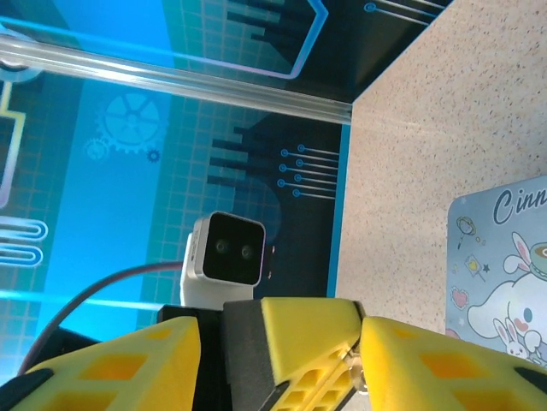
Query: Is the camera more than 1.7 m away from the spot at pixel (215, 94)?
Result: nope
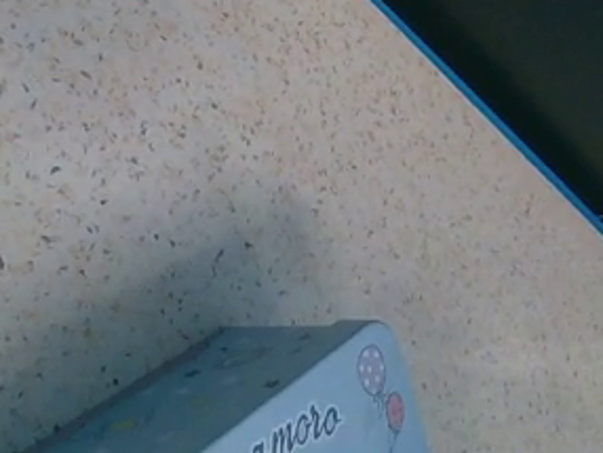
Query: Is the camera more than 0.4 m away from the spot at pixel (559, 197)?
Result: yep
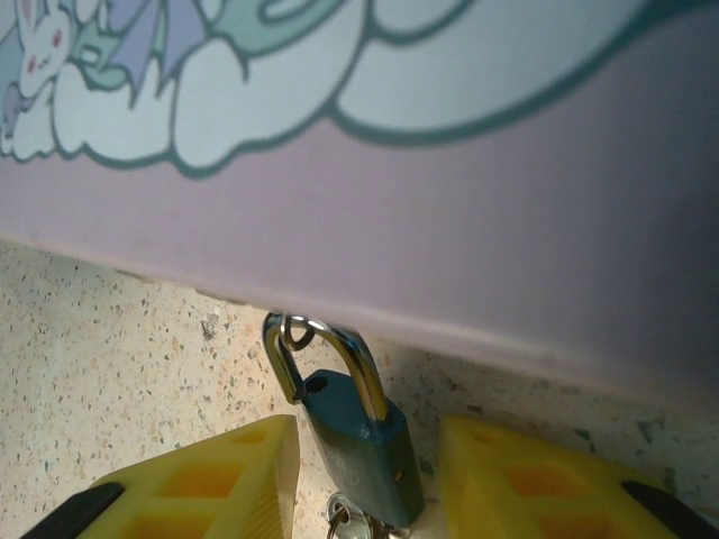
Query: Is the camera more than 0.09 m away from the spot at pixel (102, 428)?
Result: yep
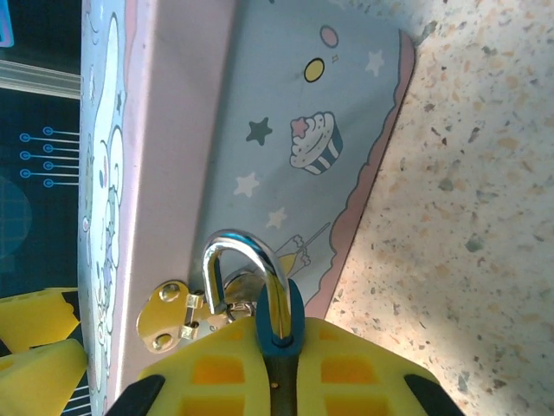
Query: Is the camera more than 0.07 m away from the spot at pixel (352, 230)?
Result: yep
